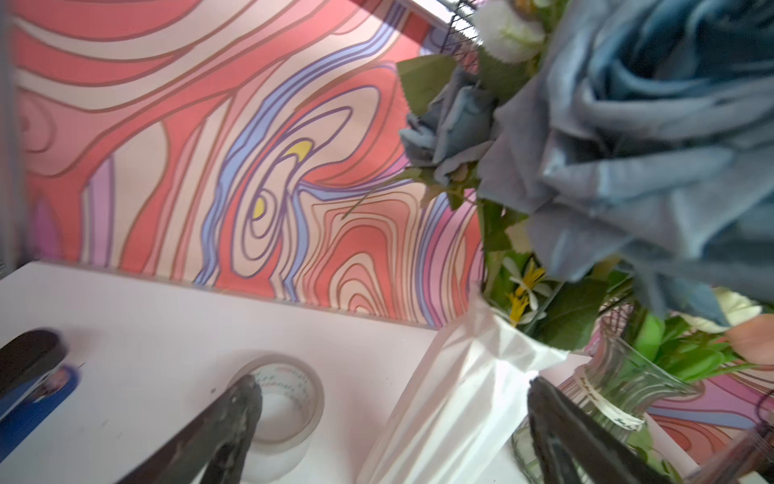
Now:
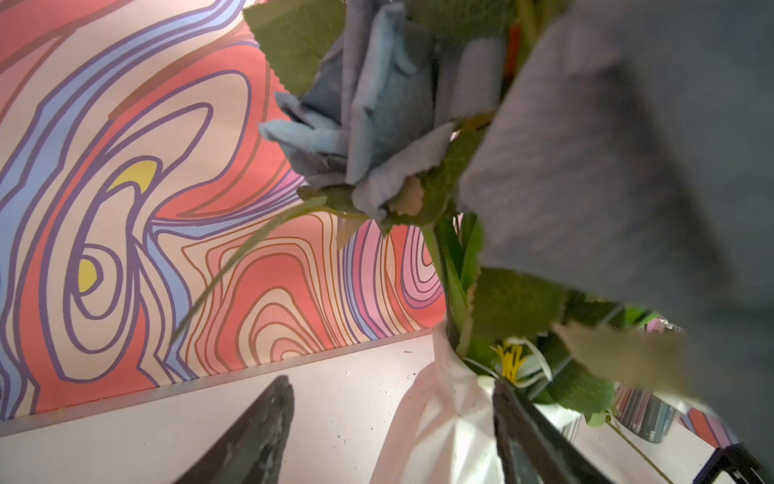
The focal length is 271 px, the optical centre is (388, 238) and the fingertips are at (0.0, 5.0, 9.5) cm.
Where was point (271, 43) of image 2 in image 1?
[407, 85]
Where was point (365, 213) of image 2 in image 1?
[439, 182]
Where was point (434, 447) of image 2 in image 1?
[454, 353]
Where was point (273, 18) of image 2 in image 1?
[411, 72]
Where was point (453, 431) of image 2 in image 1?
[469, 346]
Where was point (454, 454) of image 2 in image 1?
[466, 359]
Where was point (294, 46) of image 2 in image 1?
[421, 84]
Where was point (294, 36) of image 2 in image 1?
[423, 78]
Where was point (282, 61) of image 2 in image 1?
[412, 92]
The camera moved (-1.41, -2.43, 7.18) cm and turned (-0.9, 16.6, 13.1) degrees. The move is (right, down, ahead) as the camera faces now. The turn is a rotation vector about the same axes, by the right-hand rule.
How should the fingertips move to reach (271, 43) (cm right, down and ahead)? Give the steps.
In image 1: (407, 85)
Lens distortion: small, but non-square pixels can throw off triangulation
Depth ~ 10.3 cm
Right of the camera ~ -4.5 cm
Down from the camera ~ -6.9 cm
Offset = (right, down, depth) - fingertips = (-4.5, -6.9, 10.3) - (0.0, 5.0, 9.5) = (-4.5, -11.9, 0.8) cm
Is that point where the fingertips would close? no
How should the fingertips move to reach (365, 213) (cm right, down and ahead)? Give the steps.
In image 1: (439, 182)
Lens distortion: small, but non-square pixels can throw off triangulation
Depth ~ 7.6 cm
Right of the camera = (x - centre x) * depth / focal length = (365 - 388) * 7.6 / 271 = -0.6 cm
Down from the camera = (y - centre y) * depth / focal length = (213 - 238) * 7.6 / 271 = -0.7 cm
Offset = (right, down, depth) - fingertips = (-0.6, -0.7, 7.6) - (0.0, 5.0, 9.5) = (-0.6, -5.7, -1.9) cm
Is that point where the fingertips would close? no
